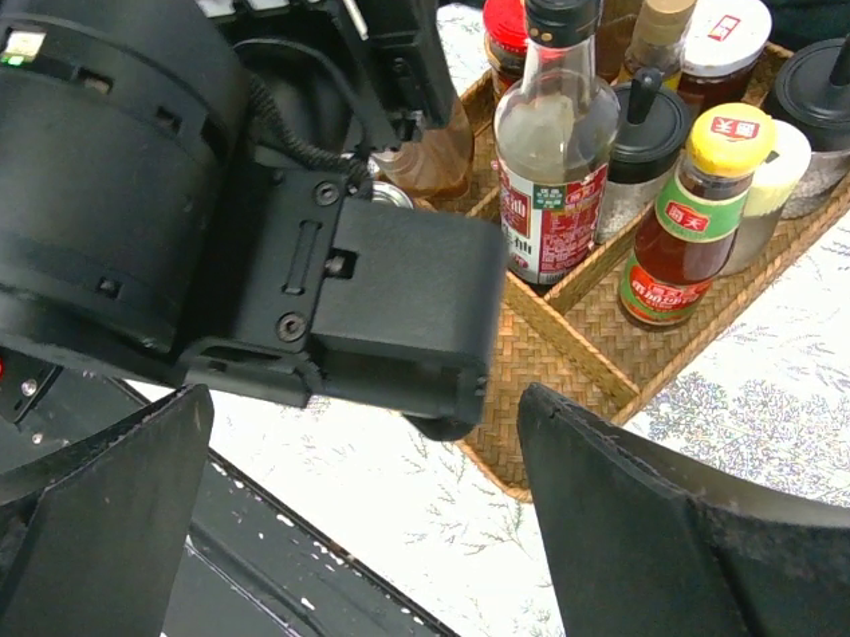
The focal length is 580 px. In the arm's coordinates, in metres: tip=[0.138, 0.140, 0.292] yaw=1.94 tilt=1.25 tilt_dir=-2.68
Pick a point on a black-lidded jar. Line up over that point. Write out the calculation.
Black-lidded jar: pixel (653, 133)
Spot straight below the gripper: (470, 489)
Offset right in the picture ≈ 0.133 m
Offset up in the picture ≈ 0.194 m
Picture right, in the arm's axes = (cos(yaw), sin(yaw)) = (cos(1.94), sin(1.94)) = (-0.361, 0.933)
Picture up, in the arm's axes = (-sin(yaw), cos(yaw)) = (-0.933, -0.361)
Move = offset right * picture right + offset up * picture up = 0.133 * (-0.361, 0.933) + 0.194 * (-0.933, -0.361) = (-0.229, 0.054) m
Goal = tip + move = (0.138, 0.140) + (-0.229, 0.054) = (-0.091, 0.194) m
Length of the move = sqrt((-0.229)^2 + 0.054^2) = 0.235 m
Already lined up (within 0.02 m)? 0.235 >= 0.02, so no
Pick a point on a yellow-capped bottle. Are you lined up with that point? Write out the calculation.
Yellow-capped bottle: pixel (684, 235)
Spot straight below the gripper: (470, 489)
Offset right in the picture ≈ 0.131 m
Offset up in the picture ≈ 0.113 m
Picture right, in the arm's axes = (cos(yaw), sin(yaw)) = (cos(1.94), sin(1.94)) = (-0.361, 0.933)
Picture up, in the arm's axes = (-sin(yaw), cos(yaw)) = (-0.933, -0.361)
Move = offset right * picture right + offset up * picture up = 0.131 * (-0.361, 0.933) + 0.113 * (-0.933, -0.361) = (-0.153, 0.081) m
Goal = tip + move = (0.138, 0.140) + (-0.153, 0.081) = (-0.015, 0.221) m
Length of the move = sqrt((-0.153)^2 + 0.081^2) = 0.173 m
Lined up (within 0.02 m)? 0.173 >= 0.02, so no
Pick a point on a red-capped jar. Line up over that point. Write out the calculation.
Red-capped jar: pixel (507, 46)
Spot straight below the gripper: (470, 489)
Offset right in the picture ≈ 0.053 m
Offset up in the picture ≈ 0.262 m
Picture right, in the arm's axes = (cos(yaw), sin(yaw)) = (cos(1.94), sin(1.94)) = (-0.361, 0.933)
Picture up, in the arm's axes = (-sin(yaw), cos(yaw)) = (-0.933, -0.361)
Move = offset right * picture right + offset up * picture up = 0.053 * (-0.361, 0.933) + 0.262 * (-0.933, -0.361) = (-0.264, -0.045) m
Goal = tip + move = (0.138, 0.140) + (-0.264, -0.045) = (-0.126, 0.095) m
Length of the move = sqrt((-0.264)^2 + (-0.045)^2) = 0.268 m
Already lined up (within 0.02 m)? 0.268 >= 0.02, so no
